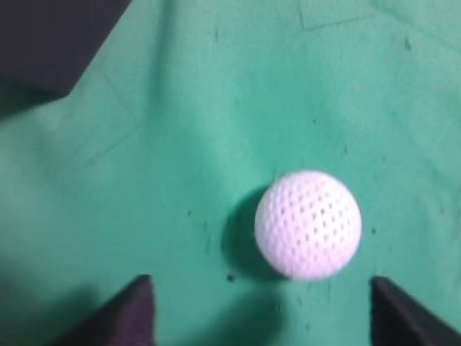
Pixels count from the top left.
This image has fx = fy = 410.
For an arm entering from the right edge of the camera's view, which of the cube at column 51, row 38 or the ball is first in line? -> The ball
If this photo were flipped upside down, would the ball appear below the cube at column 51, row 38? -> No
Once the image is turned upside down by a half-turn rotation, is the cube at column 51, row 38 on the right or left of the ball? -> Right
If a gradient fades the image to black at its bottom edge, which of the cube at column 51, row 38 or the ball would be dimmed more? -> The ball
